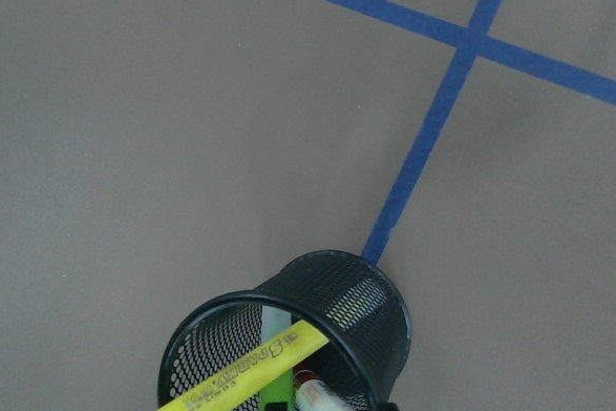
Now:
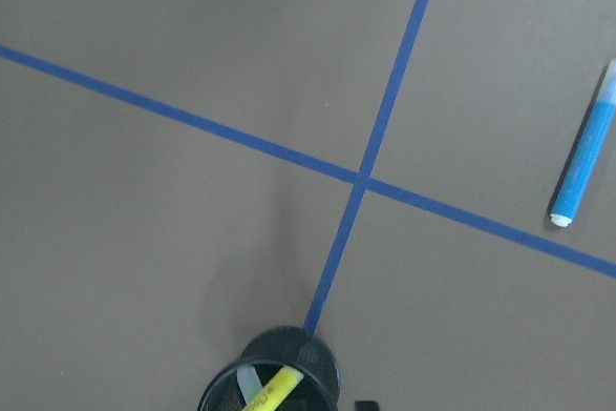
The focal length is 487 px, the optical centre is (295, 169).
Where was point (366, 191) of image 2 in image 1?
[477, 57]
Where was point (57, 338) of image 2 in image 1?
[59, 237]
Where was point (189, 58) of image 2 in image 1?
out of view
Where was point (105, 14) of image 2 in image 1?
out of view
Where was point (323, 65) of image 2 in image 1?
out of view
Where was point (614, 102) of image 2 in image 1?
out of view
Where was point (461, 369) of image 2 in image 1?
[611, 360]
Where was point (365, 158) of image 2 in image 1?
[482, 2]
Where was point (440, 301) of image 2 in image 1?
[588, 247]
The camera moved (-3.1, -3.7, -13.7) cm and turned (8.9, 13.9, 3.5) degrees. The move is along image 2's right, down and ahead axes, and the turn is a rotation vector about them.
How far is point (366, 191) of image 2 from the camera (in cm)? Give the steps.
Same point in image 1: (477, 57)
Lens distortion: small
Corrected for the turn = (477, 57) rotated by (-8.9, -13.9, -3.5) degrees = (344, 132)
Disparity in y = 132 - 191 = -59 px
Pixels from centre = 132 - 169 = -37 px
Depth = (focal length * move down - pixels from centre * move ahead) / disparity = (487 * (-3.7) - (-37) * (-13.7)) / (-59) = (-1801.9 - 506.9) / (-59) = -2308.8 / (-59) = 39.1 cm
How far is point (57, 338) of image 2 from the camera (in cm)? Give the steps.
Same point in image 1: (59, 237)
Lens distortion: small
Corrected for the turn = (59, 237) rotated by (-8.9, -13.9, -3.5) degrees = (-116, 358)
Disparity in x = -116 - 57 = -173 px
Pixels from centre = -116 - 295 = -411 px
Depth = (focal length * move right - pixels from centre * move ahead) / disparity = (487 * (-3.1) - (-411) * (-13.7)) / (-173) = (-1509.7 - 5630.7) / (-173) = -7140.4 / (-173) = 41.3 cm
